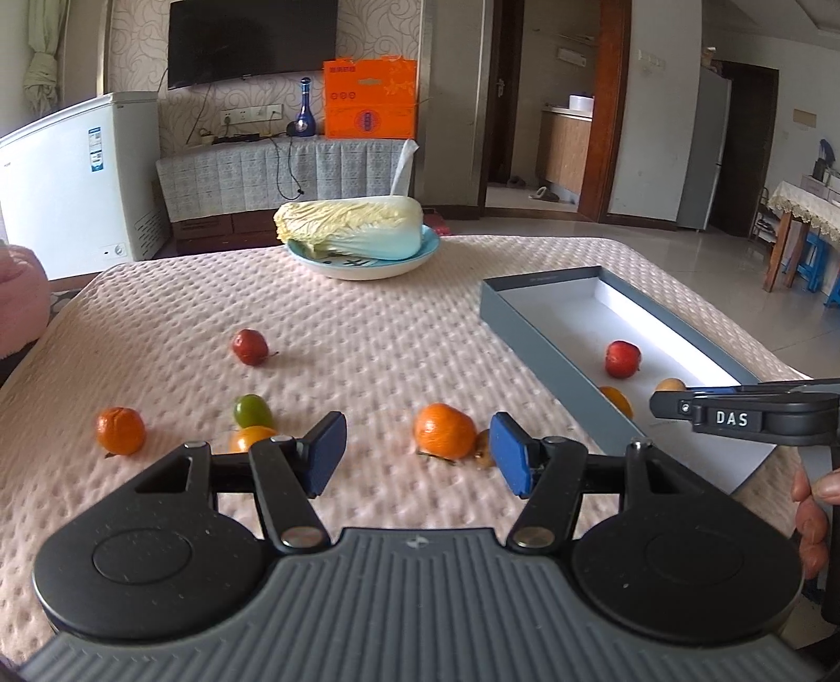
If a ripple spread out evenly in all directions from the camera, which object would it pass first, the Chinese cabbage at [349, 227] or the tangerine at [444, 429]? the tangerine
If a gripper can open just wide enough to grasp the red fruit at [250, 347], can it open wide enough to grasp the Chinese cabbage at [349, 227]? no
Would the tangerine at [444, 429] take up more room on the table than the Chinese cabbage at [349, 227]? no
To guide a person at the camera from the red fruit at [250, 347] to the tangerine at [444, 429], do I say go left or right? right
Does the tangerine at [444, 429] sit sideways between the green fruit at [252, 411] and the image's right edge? yes
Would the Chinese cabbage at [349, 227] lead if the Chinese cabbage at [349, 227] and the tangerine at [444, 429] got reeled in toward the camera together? no
